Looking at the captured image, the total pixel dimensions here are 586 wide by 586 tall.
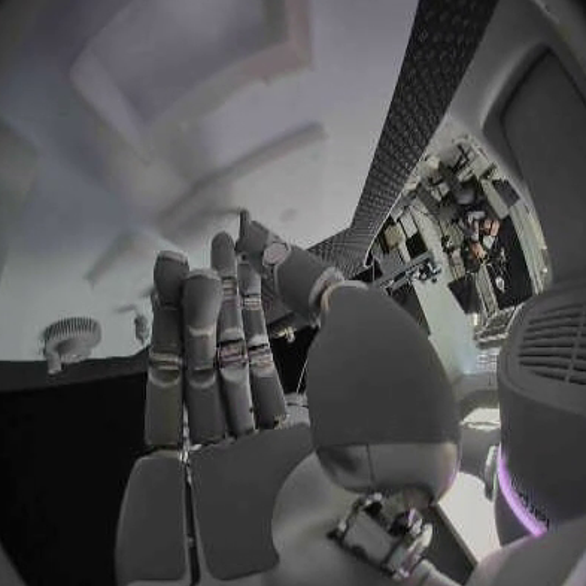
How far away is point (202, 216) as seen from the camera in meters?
0.118

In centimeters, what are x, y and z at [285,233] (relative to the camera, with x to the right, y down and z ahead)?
(-0.7, -4.7, 19.4)

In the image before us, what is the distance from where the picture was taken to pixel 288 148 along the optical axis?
0.105 meters

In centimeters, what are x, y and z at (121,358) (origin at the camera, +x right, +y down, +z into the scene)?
(-30.6, 8.9, 26.8)

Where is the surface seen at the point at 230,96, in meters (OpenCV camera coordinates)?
(-0.026, -0.067, 0.067)

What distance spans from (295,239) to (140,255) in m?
0.152

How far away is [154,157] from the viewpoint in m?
0.072

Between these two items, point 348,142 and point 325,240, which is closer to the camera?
point 348,142

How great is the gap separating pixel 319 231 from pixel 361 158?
9.7 centimetres

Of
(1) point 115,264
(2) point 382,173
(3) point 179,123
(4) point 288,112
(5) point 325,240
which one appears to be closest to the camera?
(3) point 179,123

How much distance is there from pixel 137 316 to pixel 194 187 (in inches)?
5.14

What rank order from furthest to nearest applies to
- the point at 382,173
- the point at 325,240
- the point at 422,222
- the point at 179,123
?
the point at 422,222, the point at 325,240, the point at 382,173, the point at 179,123

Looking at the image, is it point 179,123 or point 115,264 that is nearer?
point 179,123

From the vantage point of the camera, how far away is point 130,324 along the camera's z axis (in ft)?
0.602

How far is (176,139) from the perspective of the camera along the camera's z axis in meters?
0.071

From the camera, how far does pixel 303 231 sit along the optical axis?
0.699 feet

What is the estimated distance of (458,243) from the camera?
2204 millimetres

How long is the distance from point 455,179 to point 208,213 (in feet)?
8.715

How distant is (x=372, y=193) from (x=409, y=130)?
0.081 meters

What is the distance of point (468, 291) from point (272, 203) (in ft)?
10.842

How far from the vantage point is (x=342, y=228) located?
259mm

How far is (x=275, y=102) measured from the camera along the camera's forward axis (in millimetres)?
78

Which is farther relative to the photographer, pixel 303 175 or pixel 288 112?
pixel 303 175
